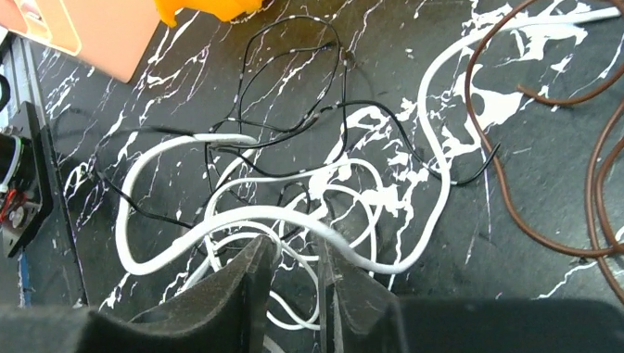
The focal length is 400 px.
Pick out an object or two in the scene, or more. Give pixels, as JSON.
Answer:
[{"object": "thin black wire", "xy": [289, 25]}, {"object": "brown cable", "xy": [605, 136]}]

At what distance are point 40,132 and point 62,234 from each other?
0.162 m

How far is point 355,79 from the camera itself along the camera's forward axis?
190 mm

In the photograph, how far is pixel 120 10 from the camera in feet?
1.015

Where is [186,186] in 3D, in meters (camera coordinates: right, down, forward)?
(-0.075, 0.006, 0.240)

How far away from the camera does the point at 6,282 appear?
351 millimetres

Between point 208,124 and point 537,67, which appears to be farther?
point 208,124

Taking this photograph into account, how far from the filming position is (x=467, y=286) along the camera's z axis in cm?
13.1

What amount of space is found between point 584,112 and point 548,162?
19 mm

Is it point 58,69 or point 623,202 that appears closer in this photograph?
point 623,202

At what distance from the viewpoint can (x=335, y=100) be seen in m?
0.193

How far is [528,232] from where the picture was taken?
0.125 m

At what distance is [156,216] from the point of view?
0.247 meters

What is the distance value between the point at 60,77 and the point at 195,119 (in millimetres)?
274

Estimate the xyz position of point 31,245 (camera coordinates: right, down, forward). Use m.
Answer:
(-0.251, 0.062, 0.355)

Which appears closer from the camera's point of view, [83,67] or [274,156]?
[274,156]

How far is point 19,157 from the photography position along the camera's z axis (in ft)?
1.278

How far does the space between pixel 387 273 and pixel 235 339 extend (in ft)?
0.228
